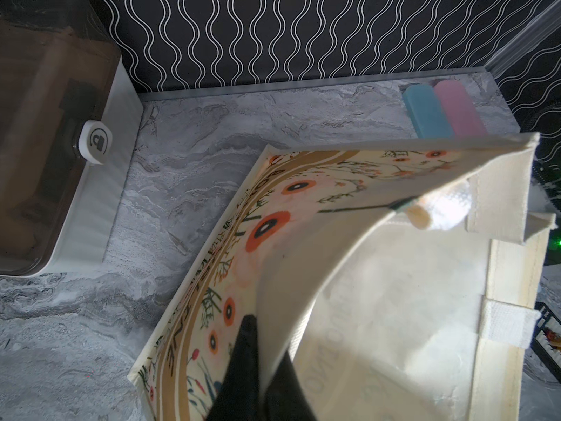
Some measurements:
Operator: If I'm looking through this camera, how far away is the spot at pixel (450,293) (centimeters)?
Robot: approx. 25.2 cm
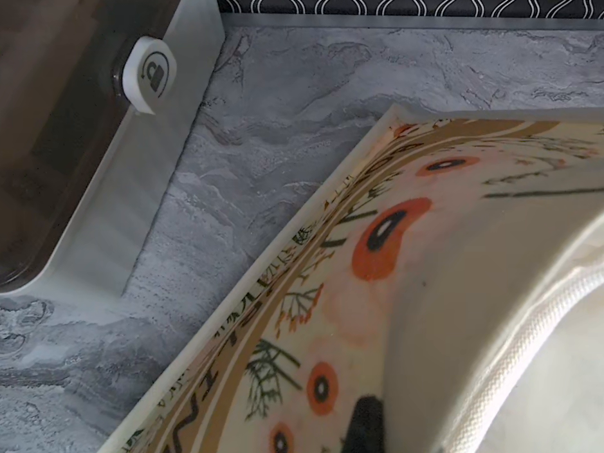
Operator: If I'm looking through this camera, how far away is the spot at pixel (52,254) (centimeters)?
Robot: approx. 32.2 cm
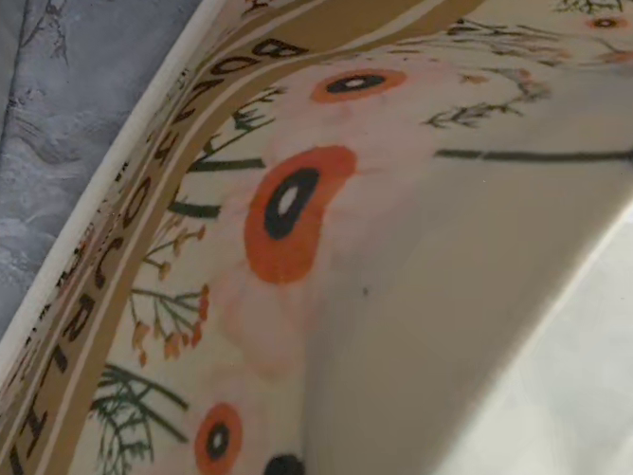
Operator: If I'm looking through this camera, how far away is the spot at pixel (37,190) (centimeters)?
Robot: approx. 44.3 cm
